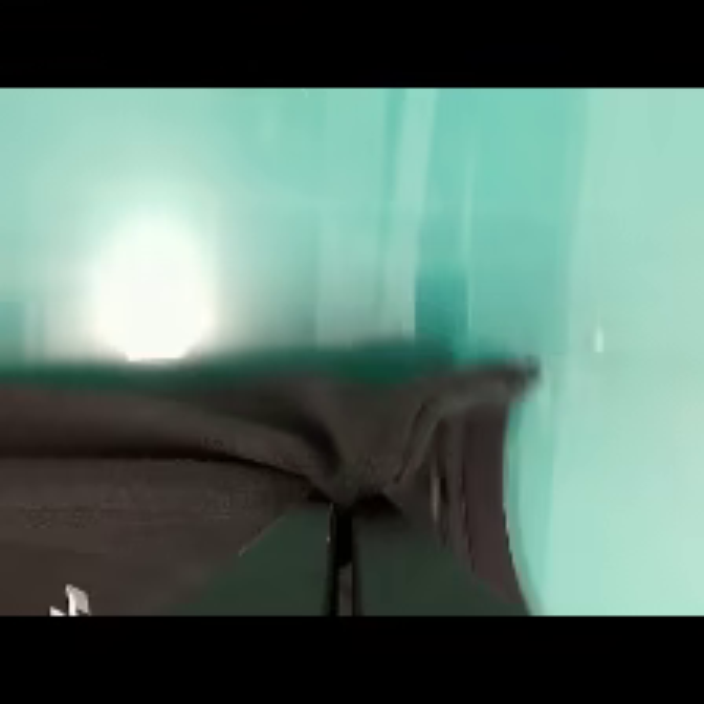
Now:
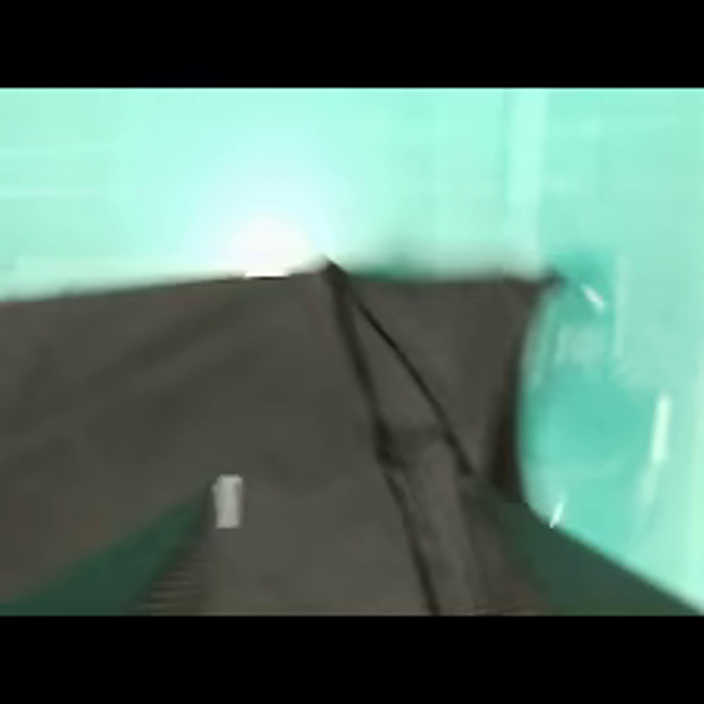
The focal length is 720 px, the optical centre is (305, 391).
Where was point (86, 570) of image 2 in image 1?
on the gripper
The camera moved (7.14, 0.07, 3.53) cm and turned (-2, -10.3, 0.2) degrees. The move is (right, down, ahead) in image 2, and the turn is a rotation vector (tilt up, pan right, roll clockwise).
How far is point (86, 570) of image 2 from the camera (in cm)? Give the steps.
Same point in image 1: it moves with the camera, so can't triangulate
Depth ≈ 12.0 cm
